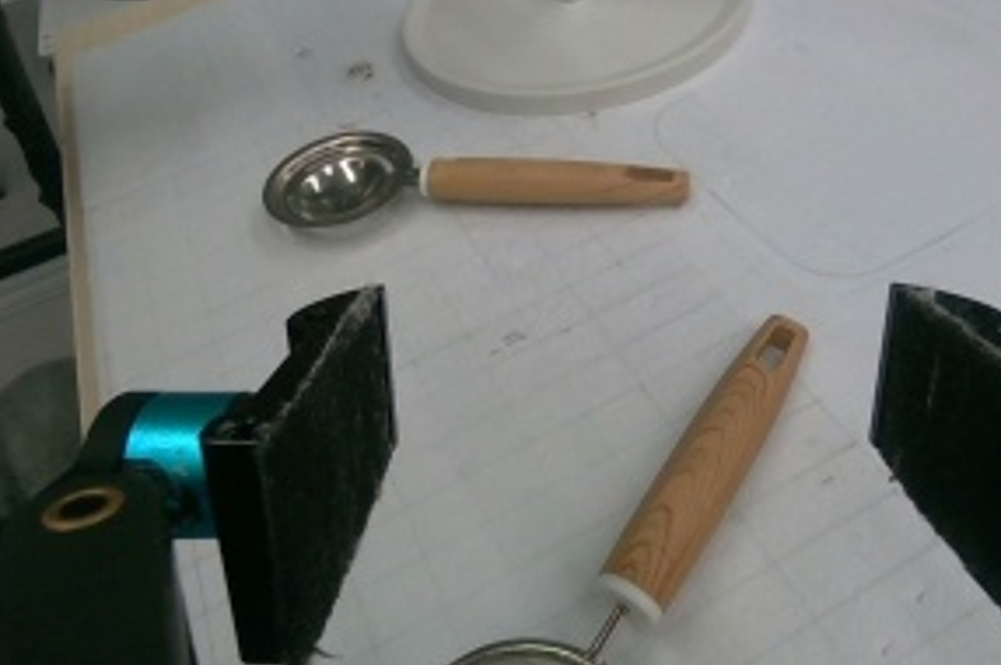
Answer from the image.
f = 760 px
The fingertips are 14 centimeters off the table.
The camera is 23 centimeters above the table.
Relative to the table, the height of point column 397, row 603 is 0 centimeters.
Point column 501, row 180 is 2 centimeters above the table.
